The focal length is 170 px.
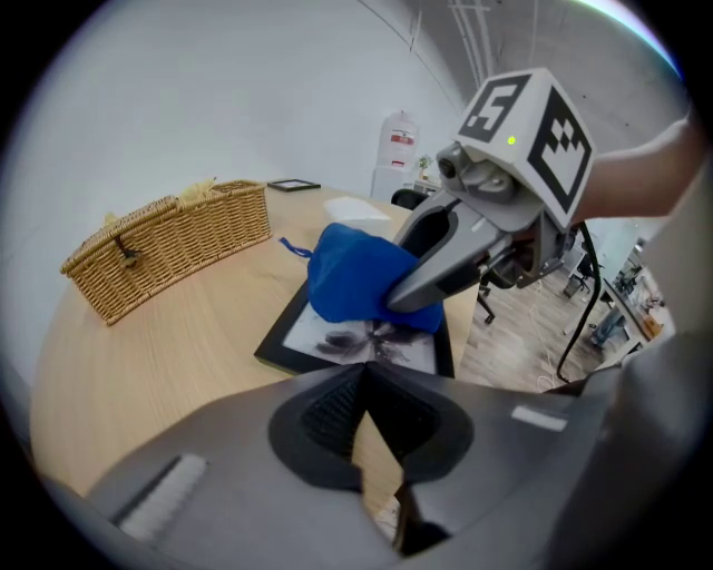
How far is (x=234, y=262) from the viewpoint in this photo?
0.683ft

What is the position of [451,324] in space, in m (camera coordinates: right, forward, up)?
(0.104, 0.173, -0.045)

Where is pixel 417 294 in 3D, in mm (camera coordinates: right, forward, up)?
(41, 115, -7)

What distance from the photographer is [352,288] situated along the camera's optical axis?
0.126 meters

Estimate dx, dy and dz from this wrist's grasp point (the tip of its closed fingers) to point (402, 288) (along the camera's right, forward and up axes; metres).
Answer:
(0.024, 0.012, 0.050)

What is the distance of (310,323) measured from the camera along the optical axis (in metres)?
0.142

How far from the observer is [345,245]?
0.130m

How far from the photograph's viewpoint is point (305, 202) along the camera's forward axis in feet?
1.477

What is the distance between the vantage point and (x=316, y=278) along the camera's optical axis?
13.7 centimetres

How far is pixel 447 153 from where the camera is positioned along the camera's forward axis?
3.64 inches

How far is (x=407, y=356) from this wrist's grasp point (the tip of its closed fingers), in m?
0.039

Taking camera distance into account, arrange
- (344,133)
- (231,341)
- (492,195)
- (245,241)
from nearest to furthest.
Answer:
(492,195) → (231,341) → (245,241) → (344,133)

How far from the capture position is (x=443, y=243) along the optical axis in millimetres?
106

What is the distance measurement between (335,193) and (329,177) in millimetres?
613

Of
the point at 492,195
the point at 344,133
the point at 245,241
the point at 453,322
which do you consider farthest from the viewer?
the point at 344,133

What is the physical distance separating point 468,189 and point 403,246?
0.075 metres

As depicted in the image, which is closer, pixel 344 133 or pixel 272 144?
pixel 272 144

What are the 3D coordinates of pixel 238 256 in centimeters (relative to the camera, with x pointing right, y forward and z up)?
(-18.1, 21.9, 4.2)

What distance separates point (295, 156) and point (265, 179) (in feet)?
0.733

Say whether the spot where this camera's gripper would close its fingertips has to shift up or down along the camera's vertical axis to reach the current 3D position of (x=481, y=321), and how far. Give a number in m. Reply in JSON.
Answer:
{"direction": "down", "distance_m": 0.233}

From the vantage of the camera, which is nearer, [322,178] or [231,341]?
[231,341]

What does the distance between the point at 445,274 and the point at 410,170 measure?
157.0 centimetres

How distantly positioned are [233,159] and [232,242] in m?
0.736

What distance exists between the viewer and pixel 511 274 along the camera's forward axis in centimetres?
11.6

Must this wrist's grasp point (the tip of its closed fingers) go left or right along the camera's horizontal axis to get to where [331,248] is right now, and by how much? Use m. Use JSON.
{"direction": "left", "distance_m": 0.032}

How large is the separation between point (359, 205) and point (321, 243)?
0.475ft
